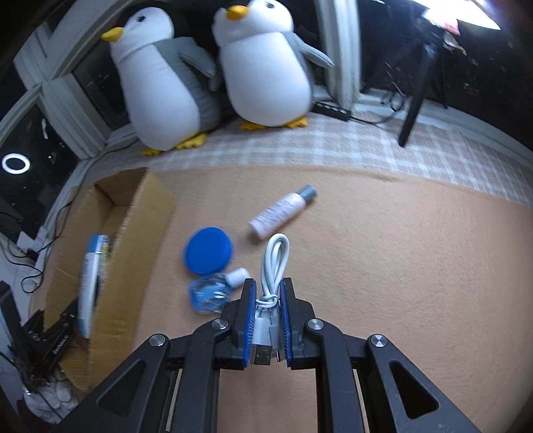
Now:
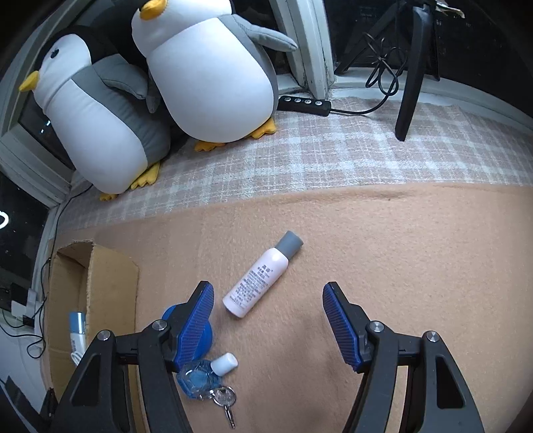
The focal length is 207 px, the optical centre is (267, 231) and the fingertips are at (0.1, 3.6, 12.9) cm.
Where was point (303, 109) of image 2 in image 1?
[330, 113]
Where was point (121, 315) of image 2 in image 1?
[151, 237]
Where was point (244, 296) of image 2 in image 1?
[268, 220]
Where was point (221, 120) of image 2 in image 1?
[269, 107]
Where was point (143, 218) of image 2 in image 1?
[185, 170]
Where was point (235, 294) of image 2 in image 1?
[260, 217]
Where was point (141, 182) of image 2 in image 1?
[188, 144]
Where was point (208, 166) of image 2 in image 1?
[249, 141]
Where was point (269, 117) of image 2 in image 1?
[303, 114]
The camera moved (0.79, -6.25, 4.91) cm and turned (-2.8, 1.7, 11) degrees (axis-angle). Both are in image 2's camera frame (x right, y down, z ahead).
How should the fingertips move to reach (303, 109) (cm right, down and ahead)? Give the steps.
In image 1: (330, 113)
Lens distortion: too large to triangulate
Depth by eye ≈ 21.7 cm
Right of the camera ≈ 4.4 cm
Down from the camera ≈ -14.9 cm
From the fingertips = (right, down, depth) - fingertips = (4.4, -14.9, 21.7) - (0.1, 3.6, 12.9) = (4.3, -18.5, 8.8) cm
Is that point where the fingertips would close? no
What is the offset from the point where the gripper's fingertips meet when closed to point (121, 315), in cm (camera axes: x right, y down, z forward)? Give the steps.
In image 1: (151, 237)
Lens distortion: too large to triangulate
Depth by eye ≈ 14.8 cm
Right of the camera ≈ -14.0 cm
Down from the camera ≈ 8.1 cm
From the fingertips = (right, down, depth) - fingertips = (-14.0, 8.1, 14.8) - (0.1, 3.6, 12.9) = (-14.1, 4.5, 1.9) cm
Is that point where the fingertips would close? no
